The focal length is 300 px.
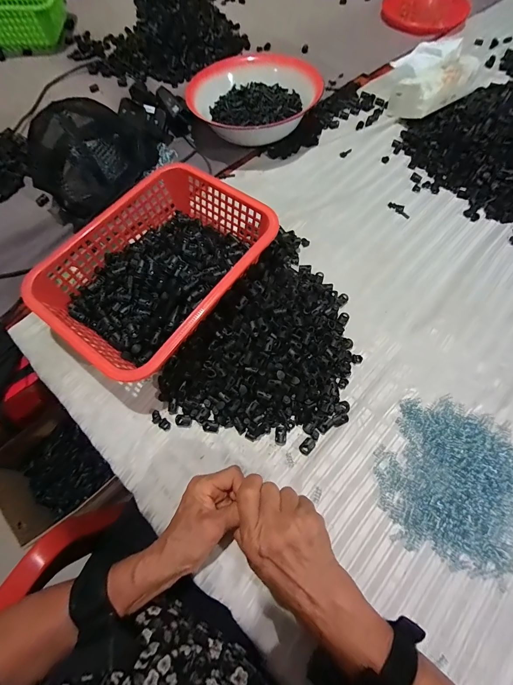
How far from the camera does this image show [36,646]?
0.265 m

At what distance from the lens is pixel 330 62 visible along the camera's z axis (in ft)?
2.388

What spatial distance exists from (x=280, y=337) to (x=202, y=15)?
0.856 m

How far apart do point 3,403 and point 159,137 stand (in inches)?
23.75

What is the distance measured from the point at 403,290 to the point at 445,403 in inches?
7.12

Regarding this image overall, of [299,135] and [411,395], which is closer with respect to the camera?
[411,395]

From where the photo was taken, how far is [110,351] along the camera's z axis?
14.97 inches

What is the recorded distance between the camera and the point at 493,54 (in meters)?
0.756

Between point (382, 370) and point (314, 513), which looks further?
point (382, 370)

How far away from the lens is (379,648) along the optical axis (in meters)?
0.242

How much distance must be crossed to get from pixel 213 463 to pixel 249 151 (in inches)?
22.28

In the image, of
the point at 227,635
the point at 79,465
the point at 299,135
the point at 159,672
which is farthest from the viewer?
the point at 79,465

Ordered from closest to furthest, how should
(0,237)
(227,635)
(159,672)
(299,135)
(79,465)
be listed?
1. (159,672)
2. (227,635)
3. (0,237)
4. (299,135)
5. (79,465)

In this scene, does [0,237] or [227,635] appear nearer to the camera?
[227,635]

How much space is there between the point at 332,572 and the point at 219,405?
0.667 ft

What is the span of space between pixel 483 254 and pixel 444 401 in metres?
0.271

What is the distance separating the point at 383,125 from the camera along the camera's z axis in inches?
24.74

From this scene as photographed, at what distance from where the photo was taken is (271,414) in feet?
1.268

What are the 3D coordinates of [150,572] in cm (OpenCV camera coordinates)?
(-9.8, 21.1, 27.9)

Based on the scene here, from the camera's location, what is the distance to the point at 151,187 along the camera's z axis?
45.2 cm

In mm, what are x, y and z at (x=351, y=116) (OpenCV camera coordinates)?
(201, -475, 640)

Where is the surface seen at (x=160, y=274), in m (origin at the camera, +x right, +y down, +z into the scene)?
(-0.138, -0.097, 0.436)

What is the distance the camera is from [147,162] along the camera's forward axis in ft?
1.767
